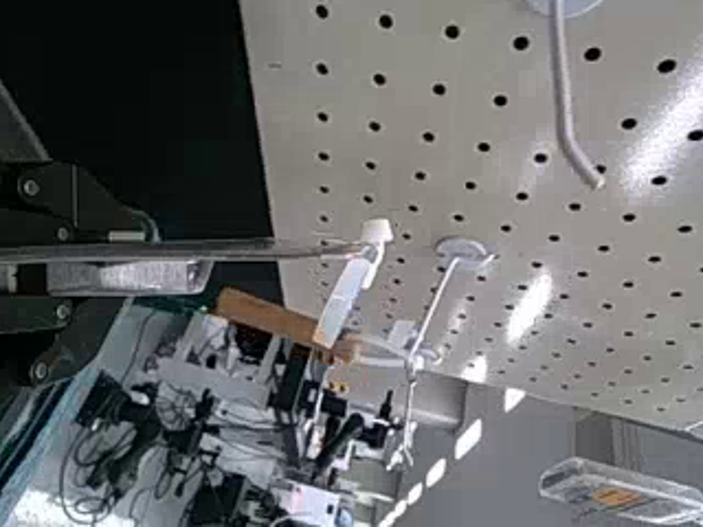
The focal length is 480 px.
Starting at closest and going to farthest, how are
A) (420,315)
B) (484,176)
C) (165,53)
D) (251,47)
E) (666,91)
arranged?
(666,91), (251,47), (484,176), (165,53), (420,315)

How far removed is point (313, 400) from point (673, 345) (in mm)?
1977

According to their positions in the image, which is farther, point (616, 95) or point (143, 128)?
point (143, 128)

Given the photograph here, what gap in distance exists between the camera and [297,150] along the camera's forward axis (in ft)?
0.93

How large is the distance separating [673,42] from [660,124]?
3.9 cm

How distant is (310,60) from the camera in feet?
0.76

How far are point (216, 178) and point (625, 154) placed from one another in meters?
0.33

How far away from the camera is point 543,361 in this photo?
1.370 feet

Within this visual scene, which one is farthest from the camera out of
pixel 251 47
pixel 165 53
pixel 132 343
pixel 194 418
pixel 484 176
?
pixel 132 343

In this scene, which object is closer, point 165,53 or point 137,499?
point 165,53

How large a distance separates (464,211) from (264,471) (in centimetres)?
399.0

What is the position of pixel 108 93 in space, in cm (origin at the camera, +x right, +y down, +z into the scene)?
(-20.1, -14.2, 38.4)

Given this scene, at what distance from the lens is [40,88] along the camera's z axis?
40.3 centimetres

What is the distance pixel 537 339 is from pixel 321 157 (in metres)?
0.23

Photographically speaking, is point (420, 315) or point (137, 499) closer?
point (420, 315)

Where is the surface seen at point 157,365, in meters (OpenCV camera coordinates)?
(-1.008, 0.530, 2.423)

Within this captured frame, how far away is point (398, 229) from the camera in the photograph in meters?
0.32

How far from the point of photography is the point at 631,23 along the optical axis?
0.19 m

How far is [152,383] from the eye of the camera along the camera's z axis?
7.805 ft

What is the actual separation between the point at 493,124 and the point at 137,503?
2.92 m

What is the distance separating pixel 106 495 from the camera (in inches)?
80.00

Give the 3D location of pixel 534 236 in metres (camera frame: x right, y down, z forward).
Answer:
(0.112, -0.017, 0.294)

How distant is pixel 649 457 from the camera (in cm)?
260.5
